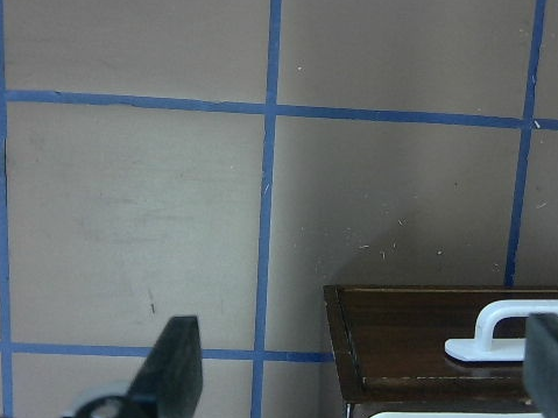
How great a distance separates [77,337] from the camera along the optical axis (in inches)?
21.15

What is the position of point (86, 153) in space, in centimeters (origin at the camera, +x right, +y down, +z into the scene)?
(-17.3, -5.1, 50.6)

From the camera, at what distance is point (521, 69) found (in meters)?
0.48

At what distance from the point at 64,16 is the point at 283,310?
1.082ft

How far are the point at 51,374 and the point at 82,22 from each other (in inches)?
12.97

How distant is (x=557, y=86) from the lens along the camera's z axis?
483 millimetres

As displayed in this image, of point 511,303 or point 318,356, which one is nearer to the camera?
point 511,303

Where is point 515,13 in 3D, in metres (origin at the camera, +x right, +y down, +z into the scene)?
(0.214, -0.178, 0.473)

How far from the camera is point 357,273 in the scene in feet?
1.70

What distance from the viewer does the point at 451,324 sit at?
42.3 centimetres

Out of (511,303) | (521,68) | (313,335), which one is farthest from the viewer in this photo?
(313,335)

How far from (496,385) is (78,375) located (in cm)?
39.2

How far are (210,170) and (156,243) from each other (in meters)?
0.09

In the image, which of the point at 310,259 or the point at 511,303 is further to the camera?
the point at 310,259

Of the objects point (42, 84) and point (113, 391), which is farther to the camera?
point (113, 391)

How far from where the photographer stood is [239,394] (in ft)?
1.78

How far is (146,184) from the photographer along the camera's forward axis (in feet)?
1.67

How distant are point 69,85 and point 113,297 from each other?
0.20 m

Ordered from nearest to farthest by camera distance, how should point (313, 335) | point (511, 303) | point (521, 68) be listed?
point (511, 303)
point (521, 68)
point (313, 335)

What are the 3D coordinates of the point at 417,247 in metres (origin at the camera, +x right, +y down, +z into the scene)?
(0.132, 0.037, 0.513)

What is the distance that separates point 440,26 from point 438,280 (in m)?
0.24

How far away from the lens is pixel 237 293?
0.53 meters

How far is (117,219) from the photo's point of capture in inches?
20.33
